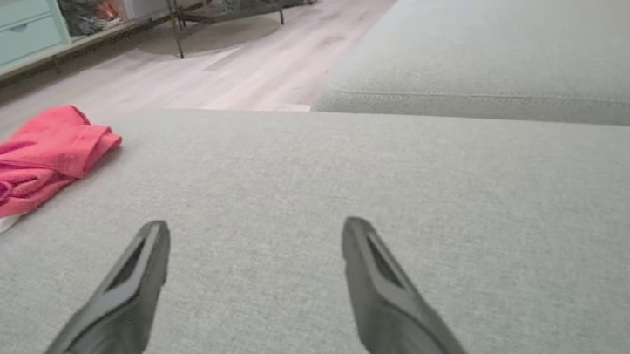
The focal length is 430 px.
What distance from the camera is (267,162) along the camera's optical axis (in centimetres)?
37.1

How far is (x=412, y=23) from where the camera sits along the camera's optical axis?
0.775m

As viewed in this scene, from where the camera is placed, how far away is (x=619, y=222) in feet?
0.904

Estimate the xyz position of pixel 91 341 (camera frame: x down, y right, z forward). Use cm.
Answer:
(2.9, -3.8, 7.1)

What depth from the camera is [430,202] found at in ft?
0.998

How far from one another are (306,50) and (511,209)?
1698 millimetres

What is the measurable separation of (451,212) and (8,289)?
30.2 cm

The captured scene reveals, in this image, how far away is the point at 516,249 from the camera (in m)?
0.261

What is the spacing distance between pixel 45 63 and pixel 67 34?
377mm

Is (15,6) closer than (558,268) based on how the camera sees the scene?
No

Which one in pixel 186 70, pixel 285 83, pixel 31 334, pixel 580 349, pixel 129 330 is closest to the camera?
pixel 129 330

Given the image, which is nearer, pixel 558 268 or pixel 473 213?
pixel 558 268

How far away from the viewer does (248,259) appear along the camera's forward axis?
271 mm

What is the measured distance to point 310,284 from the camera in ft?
0.824

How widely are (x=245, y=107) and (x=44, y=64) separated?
1.528 meters

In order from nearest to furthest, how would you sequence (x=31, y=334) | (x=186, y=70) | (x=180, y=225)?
1. (x=31, y=334)
2. (x=180, y=225)
3. (x=186, y=70)

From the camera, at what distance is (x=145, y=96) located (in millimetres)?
1629

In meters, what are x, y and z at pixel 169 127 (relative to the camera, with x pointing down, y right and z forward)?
(-0.055, -0.162, 0.471)

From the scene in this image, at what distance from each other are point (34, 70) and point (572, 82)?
247.8cm

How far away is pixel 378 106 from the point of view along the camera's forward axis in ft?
1.997

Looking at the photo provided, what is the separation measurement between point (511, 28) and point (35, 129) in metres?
0.654

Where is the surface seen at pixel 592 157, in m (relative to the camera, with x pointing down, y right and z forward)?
(-0.014, 0.197, 0.340)

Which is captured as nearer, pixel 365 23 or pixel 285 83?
pixel 285 83
